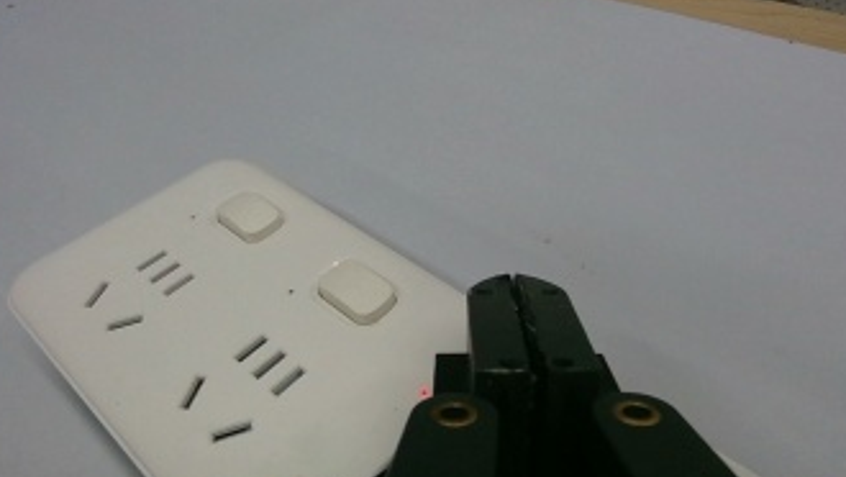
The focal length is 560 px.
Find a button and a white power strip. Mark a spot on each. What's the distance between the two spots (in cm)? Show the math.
Button: pixel (357, 291), depth ≈ 12.5 cm
White power strip: pixel (242, 332), depth ≈ 12.1 cm
Difference across the image ≈ 2.6 cm
Depth difference = 12.5 − 12.1 = 0.4 cm
Total distance = √(difference across the image² + depth difference²) = √(2.6² + 0.4²) = 2.6 cm
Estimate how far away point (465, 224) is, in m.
0.183
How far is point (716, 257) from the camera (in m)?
0.169
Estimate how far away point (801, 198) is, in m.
0.184
